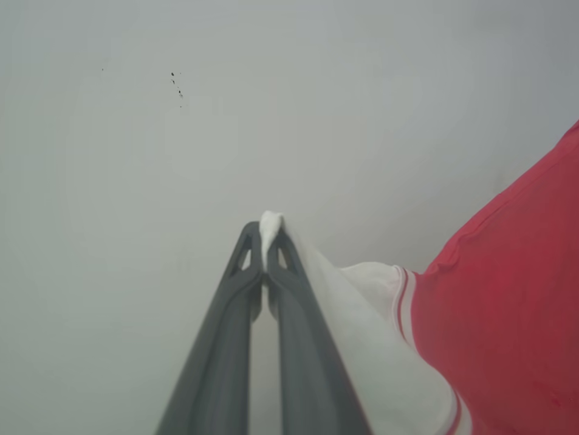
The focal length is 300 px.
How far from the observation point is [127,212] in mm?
398

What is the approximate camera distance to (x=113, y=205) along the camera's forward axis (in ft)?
1.28

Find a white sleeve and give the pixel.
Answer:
[356, 327]

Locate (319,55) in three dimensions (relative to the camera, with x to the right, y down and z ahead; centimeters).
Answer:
(4.6, -24.5, 44.2)

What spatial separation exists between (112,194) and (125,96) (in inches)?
5.08

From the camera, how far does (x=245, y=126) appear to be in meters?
0.43

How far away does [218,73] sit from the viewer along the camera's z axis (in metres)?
0.40

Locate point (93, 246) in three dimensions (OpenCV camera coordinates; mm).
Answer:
(-265, 39, 393)

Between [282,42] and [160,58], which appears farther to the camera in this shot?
[282,42]

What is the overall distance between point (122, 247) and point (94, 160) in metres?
0.12

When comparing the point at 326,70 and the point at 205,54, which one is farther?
the point at 326,70

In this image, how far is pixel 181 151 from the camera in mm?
402

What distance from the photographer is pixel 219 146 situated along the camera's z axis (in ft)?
1.37

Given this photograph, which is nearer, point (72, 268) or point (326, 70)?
point (72, 268)

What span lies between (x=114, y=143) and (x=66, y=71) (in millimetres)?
98

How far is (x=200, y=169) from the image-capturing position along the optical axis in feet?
1.36

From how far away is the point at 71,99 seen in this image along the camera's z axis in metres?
0.35

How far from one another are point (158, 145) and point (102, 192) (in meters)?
0.10
